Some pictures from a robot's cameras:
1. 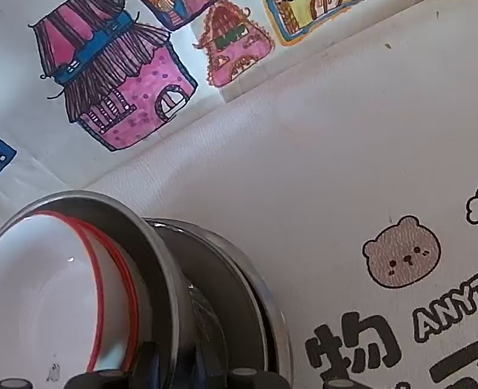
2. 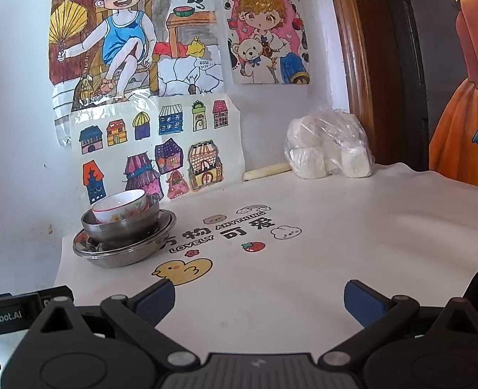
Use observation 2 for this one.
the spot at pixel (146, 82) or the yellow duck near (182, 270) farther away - The spot at pixel (146, 82).
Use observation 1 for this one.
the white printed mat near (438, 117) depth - 24.5 centimeters.
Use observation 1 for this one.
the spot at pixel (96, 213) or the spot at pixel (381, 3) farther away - The spot at pixel (381, 3).
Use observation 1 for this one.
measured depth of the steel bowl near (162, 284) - 13.8 centimeters.
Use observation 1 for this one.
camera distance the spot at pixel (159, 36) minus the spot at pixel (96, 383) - 16.8 centimeters.
